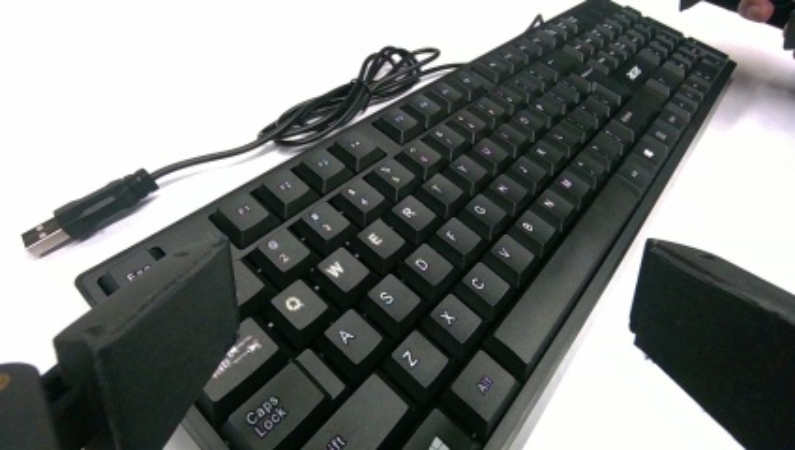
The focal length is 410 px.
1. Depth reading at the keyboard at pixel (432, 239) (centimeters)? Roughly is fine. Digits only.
15
